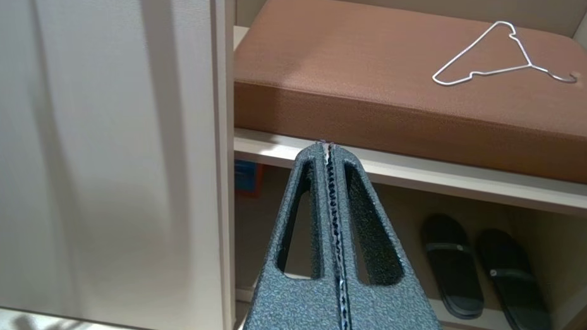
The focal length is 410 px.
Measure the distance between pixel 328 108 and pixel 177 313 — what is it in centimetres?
46.9

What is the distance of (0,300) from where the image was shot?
808 mm

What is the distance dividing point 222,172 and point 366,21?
48.5 cm

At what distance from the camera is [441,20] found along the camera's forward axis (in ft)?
2.908

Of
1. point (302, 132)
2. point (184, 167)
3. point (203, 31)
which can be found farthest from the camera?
point (302, 132)

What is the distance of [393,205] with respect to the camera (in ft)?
3.380

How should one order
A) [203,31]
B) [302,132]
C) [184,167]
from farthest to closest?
1. [302,132]
2. [184,167]
3. [203,31]

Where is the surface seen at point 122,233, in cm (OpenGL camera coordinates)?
(-26.5, -10.7, -62.9)

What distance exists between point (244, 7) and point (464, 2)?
1.635 feet

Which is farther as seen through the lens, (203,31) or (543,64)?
(543,64)

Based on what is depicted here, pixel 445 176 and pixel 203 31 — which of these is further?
pixel 445 176

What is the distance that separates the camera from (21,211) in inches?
24.64

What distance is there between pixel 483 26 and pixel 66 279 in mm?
969

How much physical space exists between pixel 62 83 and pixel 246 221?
0.546 metres

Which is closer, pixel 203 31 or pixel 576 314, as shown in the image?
pixel 203 31

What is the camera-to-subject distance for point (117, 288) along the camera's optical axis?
2.375ft

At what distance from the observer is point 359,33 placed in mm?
787

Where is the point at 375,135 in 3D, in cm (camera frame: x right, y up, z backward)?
(12.5, 4.5, -63.4)

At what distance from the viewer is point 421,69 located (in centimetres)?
68.9

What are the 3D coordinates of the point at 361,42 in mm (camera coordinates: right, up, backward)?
(122, 220, -749)

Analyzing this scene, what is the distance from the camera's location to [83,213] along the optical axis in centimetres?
61.1

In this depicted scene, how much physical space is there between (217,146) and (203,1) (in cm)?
17.5

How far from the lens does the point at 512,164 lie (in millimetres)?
630
